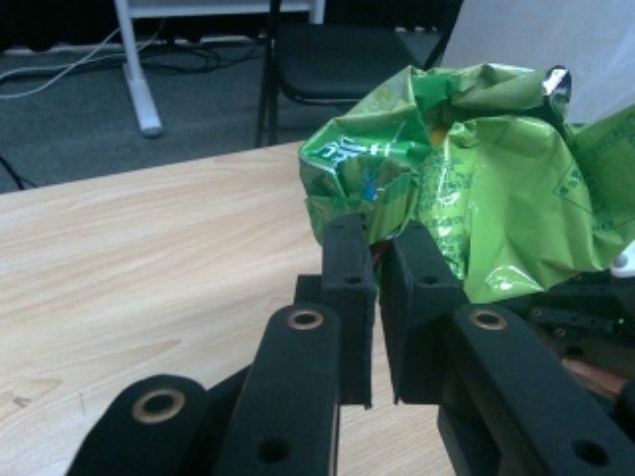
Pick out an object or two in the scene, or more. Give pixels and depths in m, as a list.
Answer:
- green bag (497, 179): 0.122 m
- chair (356, 60): 1.044 m

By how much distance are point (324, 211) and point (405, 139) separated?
3.0cm

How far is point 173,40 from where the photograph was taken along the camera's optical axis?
191.1 centimetres

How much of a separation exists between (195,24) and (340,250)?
212.1cm

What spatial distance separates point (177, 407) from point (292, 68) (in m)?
1.001

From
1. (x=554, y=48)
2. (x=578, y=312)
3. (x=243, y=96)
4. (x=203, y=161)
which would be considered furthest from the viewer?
(x=243, y=96)

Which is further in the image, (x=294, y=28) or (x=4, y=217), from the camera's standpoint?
(x=294, y=28)

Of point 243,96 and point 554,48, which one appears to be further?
point 243,96

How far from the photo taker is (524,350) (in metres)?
0.064

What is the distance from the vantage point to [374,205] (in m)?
0.110

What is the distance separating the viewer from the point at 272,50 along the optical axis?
0.956m

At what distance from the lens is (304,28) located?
3.745 feet

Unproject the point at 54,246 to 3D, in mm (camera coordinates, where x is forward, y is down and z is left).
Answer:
(341, 7, 205)

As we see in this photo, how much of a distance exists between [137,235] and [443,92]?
29.9 centimetres

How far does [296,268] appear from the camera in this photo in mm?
351

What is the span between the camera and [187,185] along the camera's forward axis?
409 mm

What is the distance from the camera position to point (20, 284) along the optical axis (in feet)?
1.030

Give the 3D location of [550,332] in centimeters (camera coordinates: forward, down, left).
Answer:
(27.2, 6.1, -15.1)
